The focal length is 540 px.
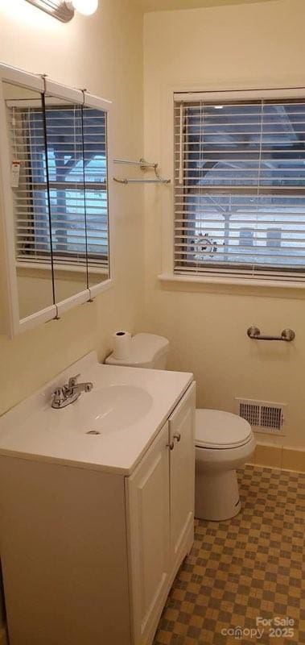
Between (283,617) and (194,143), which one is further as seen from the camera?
(194,143)

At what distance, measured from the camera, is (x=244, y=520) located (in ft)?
8.51

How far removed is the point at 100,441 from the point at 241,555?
3.65 feet

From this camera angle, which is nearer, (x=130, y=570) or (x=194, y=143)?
(x=130, y=570)

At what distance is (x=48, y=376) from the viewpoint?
1.98 meters

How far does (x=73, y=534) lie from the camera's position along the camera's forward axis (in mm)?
1626

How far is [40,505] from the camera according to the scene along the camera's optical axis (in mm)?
1637

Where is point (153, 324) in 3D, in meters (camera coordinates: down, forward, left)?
(0.01, 3.07, 0.00)

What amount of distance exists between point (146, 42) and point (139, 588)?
2.48 metres

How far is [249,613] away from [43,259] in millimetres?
1537

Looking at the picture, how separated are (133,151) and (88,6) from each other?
946 mm

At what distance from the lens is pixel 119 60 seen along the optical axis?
245cm

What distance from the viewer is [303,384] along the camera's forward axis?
2873mm

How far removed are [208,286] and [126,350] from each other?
0.67 m

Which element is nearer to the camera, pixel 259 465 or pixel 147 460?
pixel 147 460

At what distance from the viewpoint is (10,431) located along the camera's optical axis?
173 cm

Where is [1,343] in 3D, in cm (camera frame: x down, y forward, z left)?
(6, 167, 47)

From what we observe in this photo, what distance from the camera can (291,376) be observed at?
288 centimetres

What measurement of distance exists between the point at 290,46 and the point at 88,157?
1.22 meters

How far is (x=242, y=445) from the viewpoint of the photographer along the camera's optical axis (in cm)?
249

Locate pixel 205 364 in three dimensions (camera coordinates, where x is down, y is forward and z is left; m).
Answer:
(0.23, 3.03, -0.30)

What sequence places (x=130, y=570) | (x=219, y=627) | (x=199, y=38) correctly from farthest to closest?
(x=199, y=38) > (x=219, y=627) > (x=130, y=570)

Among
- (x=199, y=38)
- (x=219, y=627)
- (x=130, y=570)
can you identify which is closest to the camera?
(x=130, y=570)
